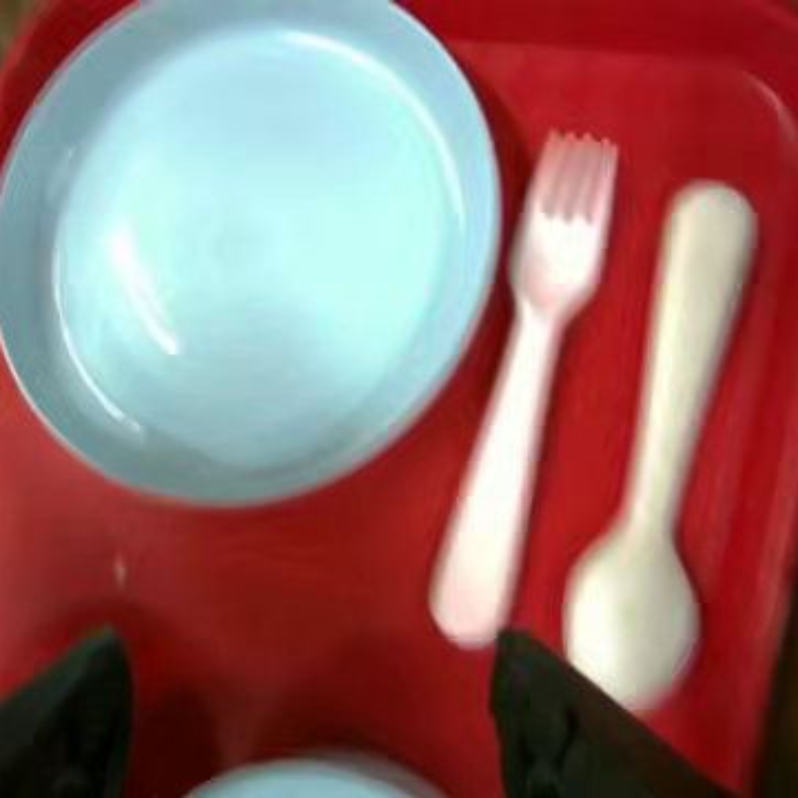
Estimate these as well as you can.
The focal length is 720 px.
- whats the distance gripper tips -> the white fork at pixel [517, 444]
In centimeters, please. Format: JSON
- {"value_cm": 14.4}
